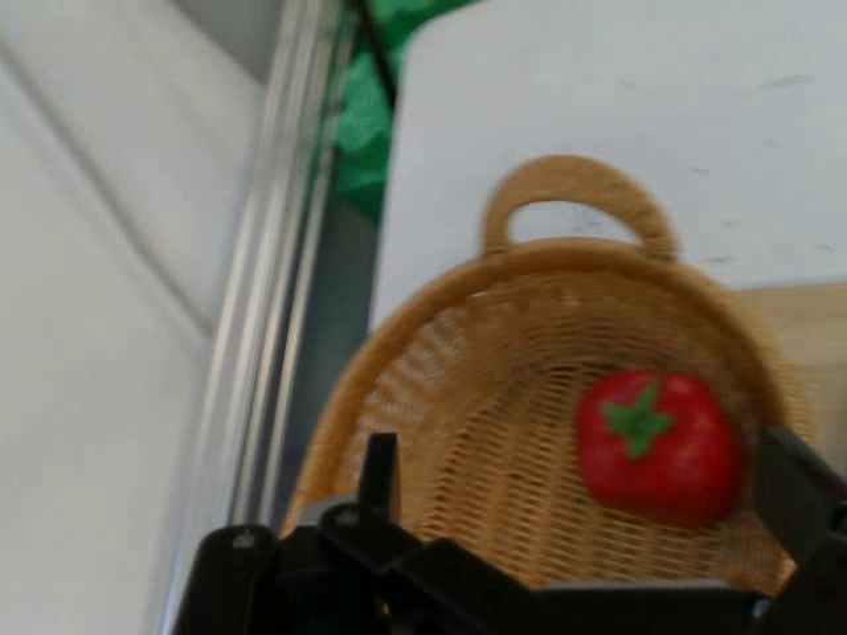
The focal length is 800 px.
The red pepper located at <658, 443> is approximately 3 in in width.
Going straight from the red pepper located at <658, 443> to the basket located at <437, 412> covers 6 in.
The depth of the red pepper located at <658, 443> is 15 in.
